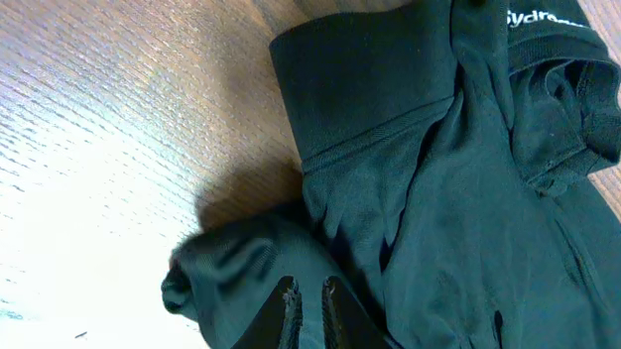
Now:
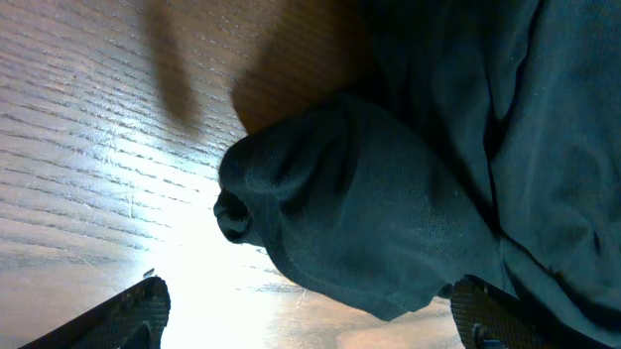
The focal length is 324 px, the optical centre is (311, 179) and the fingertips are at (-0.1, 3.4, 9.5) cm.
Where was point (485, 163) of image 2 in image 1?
[379, 274]
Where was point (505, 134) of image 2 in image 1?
[391, 257]
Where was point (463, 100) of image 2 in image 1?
[365, 227]
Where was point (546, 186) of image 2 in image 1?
[422, 300]
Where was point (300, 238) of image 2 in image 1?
[226, 312]
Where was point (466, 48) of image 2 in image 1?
[368, 194]
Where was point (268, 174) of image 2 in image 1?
[214, 260]
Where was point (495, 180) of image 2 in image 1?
[384, 289]
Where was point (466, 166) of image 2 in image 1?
[365, 274]
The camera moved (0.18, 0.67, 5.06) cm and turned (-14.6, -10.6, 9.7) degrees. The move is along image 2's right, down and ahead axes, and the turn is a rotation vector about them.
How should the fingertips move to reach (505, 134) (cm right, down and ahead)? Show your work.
Match in image 1: (391, 257)
Lens distortion: small
With the camera's turn undone = (391, 257) rotated by (14.6, 10.6, -9.7) degrees = (461, 155)
Disparity in x = 461 − 505 = -44 px
Pixels from centre = 461 − 311 = 150 px
Depth = (focal length × move right − pixels from centre × move ahead) ÷ disparity = (324 × 0.18 − 150 × 5.06) ÷ (-44) = (58.32 − 759) ÷ (-44) = -700.68 ÷ (-44) = 15.9 cm
Right of the camera = (x − centre x) × depth ÷ focal length = (505 − 311) × 15.9 ÷ 324 = 9.5 cm
Down from the camera = (y − centre y) × depth ÷ focal length = (134 − 179) × 15.9 ÷ 324 = -2.2 cm
From the fingertips = (right, down, depth) − fingertips = (9.5, -2.2, 15.9) − (-0.1, 3.4, 9.5) = (9.6, -5.6, 6.4) cm
Is that point where the fingertips would close? no
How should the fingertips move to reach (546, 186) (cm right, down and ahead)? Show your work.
Match in image 1: (422, 300)
Lens distortion: small
With the camera's turn undone = (422, 300) rotated by (14.6, 10.6, -9.7) degrees = (499, 193)
Disparity in x = 499 − 546 = -47 px
Pixels from centre = 499 − 311 = 188 px
Depth = (focal length × move right − pixels from centre × move ahead) ÷ disparity = (324 × 0.18 − 188 × 5.06) ÷ (-47) = (58.32 − 951.28) ÷ (-47) = -892.96 ÷ (-47) = 19.0 cm
Right of the camera = (x − centre x) × depth ÷ focal length = (546 − 311) × 19.0 ÷ 324 = 13.8 cm
Down from the camera = (y − centre y) × depth ÷ focal length = (186 − 179) × 19.0 ÷ 324 = 0.4 cm
From the fingertips = (right, down, depth) − fingertips = (13.8, 0.4, 19.0) − (-0.1, 3.4, 9.5) = (13.9, -3.0, 9.5) cm
Is that point where the fingertips would close? no
